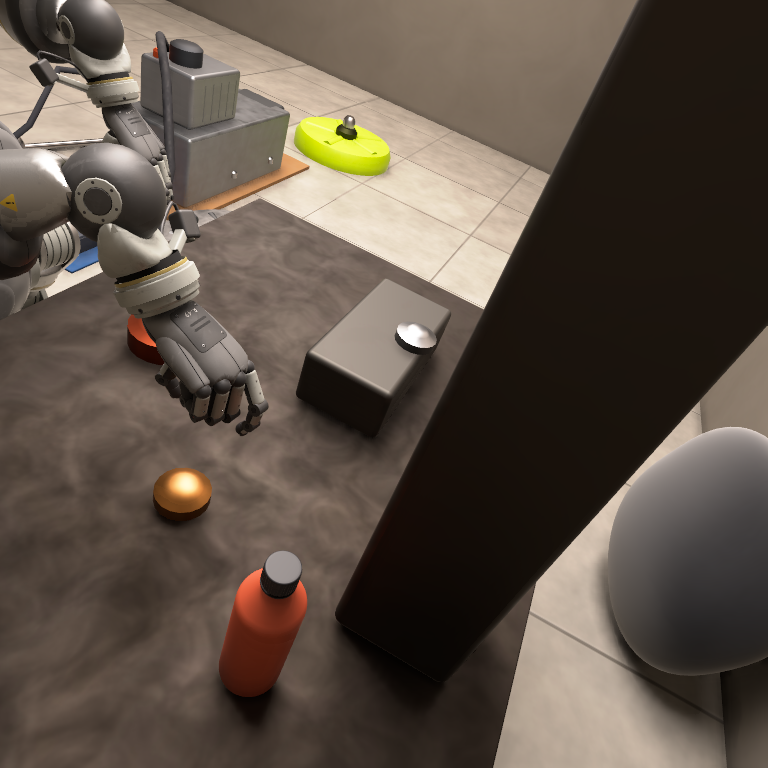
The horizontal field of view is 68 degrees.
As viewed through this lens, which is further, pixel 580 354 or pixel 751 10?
pixel 580 354

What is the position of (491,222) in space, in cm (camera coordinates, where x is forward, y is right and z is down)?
(296.8, 56.0, -84.1)

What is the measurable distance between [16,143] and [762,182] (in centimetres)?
48.3

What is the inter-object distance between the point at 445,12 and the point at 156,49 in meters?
2.468

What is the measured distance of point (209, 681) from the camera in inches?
18.28

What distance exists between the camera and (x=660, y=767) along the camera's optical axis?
1.117 metres

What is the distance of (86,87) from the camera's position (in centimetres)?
73.5

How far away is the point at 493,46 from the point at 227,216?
3387 mm

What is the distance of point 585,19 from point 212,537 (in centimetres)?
393.7

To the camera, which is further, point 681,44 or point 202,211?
point 202,211

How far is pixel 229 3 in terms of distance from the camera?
418.6 centimetres

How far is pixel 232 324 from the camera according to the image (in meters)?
0.809

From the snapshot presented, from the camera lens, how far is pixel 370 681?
50.2cm

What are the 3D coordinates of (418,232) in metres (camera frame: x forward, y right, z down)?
(2.613, 0.158, -0.695)

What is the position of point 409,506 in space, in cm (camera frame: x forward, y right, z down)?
(40.7, 1.8, 8.7)

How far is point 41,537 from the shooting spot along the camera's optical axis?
51.0cm

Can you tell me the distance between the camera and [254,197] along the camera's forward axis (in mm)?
2391

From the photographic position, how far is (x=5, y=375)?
2.062ft

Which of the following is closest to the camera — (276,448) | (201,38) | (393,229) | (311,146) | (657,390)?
(657,390)

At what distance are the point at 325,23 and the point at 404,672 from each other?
448.3 centimetres

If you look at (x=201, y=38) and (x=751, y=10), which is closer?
(x=751, y=10)

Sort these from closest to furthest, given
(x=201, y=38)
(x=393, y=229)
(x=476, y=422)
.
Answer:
(x=476, y=422) < (x=393, y=229) < (x=201, y=38)

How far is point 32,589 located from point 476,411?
0.405 metres
